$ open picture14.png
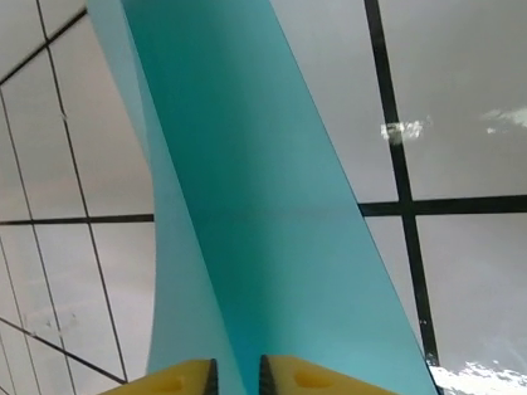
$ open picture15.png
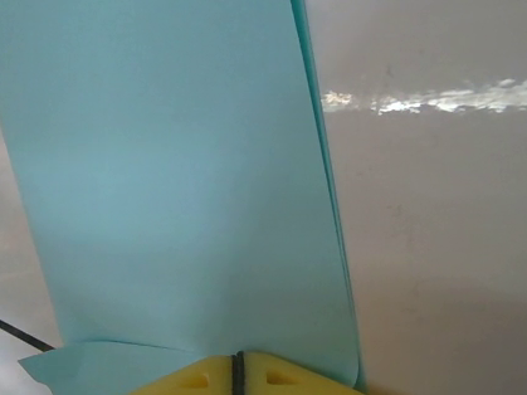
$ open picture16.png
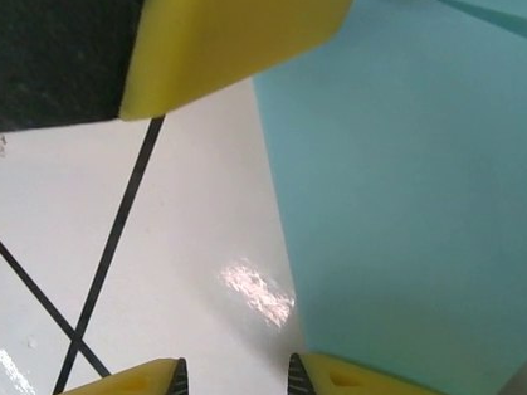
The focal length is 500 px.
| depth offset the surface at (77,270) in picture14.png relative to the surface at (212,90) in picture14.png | 13.1 cm. |
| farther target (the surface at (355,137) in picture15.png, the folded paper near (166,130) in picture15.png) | The folded paper near (166,130) in picture15.png. |
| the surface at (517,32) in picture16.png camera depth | 7.7 cm. |
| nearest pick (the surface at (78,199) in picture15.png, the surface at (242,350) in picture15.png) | The surface at (242,350) in picture15.png. |
